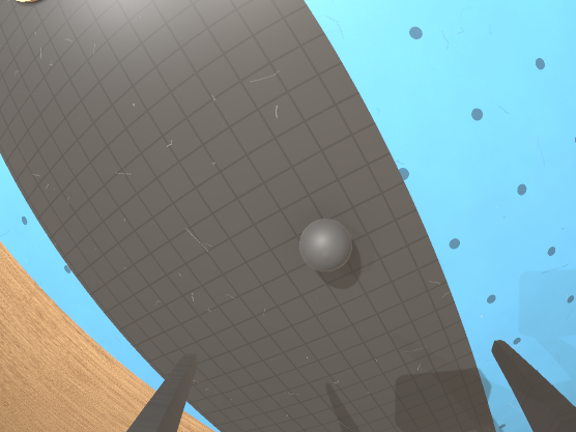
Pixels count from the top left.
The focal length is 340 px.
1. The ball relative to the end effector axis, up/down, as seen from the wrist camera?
up: 0.5 centimeters
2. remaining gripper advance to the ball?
approx. 7.1 centimeters
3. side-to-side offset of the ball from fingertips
left: 0.4 centimeters
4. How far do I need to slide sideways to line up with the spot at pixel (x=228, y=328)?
left: 6.3 centimeters
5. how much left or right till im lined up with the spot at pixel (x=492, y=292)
right: 10.2 centimeters
